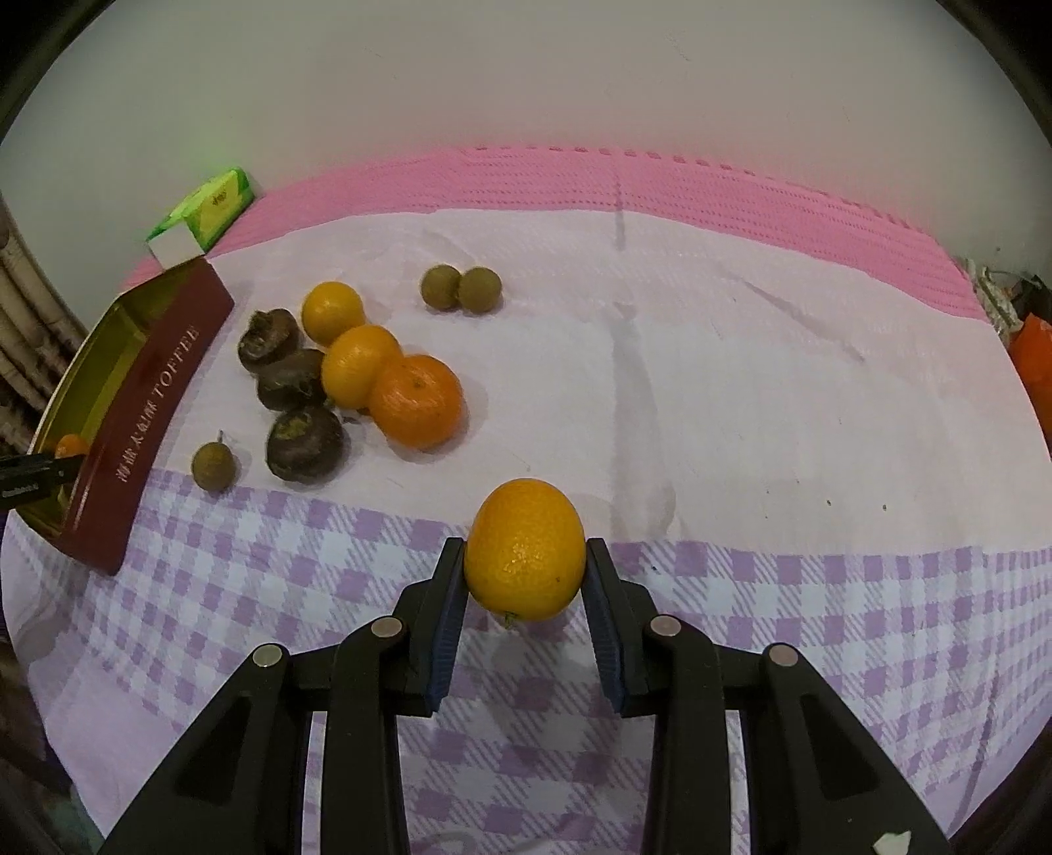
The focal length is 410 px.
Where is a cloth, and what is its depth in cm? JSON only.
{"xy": [797, 440], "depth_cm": 15.9}
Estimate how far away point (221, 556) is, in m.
0.149
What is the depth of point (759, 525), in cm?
14.2
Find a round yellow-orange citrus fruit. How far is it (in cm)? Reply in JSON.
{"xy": [524, 553], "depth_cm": 10.2}
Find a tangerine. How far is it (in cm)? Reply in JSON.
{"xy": [418, 399], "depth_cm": 15.1}
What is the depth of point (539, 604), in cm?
10.0
